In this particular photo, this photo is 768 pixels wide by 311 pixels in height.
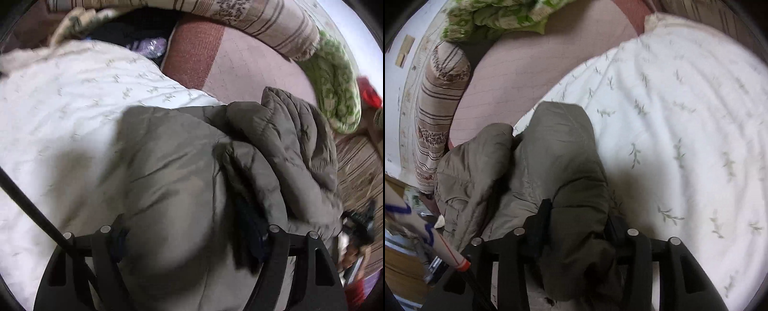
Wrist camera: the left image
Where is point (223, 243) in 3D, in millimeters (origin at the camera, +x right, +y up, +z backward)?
(22, -57, -87)

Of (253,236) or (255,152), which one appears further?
(255,152)

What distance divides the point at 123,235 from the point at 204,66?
338 mm

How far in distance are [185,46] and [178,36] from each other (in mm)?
42

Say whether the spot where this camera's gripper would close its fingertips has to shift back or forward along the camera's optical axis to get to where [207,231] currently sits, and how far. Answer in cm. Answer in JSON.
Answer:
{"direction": "back", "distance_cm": 4.0}

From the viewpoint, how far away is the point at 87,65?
0.19 meters

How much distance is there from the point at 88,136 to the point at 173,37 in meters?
0.30

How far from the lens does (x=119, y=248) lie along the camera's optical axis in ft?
0.21

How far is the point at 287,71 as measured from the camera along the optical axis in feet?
0.96

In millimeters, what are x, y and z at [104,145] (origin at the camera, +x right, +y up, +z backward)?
(-106, 18, -158)

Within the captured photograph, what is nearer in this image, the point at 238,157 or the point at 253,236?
the point at 253,236

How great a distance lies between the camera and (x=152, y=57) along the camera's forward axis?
29.4 cm

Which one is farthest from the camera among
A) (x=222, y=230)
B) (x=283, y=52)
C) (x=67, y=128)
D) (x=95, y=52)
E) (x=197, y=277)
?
(x=283, y=52)

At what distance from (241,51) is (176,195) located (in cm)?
34.2

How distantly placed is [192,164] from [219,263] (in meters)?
0.08

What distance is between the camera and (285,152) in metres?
0.10

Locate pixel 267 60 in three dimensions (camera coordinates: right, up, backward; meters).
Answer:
(0.194, 0.251, -0.274)

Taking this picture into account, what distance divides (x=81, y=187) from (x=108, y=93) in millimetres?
154

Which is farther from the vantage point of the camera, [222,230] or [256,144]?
[256,144]

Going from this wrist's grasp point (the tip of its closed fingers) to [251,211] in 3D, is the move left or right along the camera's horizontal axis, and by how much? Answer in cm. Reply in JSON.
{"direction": "right", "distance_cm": 4.0}

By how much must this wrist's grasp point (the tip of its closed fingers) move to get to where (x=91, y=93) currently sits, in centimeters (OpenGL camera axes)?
(-15.7, 14.0, -4.7)

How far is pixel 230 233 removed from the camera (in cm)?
9.1

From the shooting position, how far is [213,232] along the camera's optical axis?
0.299 feet

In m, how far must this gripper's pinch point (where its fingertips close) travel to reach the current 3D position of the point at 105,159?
0.11

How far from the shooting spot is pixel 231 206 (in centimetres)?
10.4

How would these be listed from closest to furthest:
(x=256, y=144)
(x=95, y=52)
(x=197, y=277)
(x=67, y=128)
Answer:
(x=197, y=277) → (x=256, y=144) → (x=67, y=128) → (x=95, y=52)

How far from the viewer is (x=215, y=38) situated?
241 millimetres
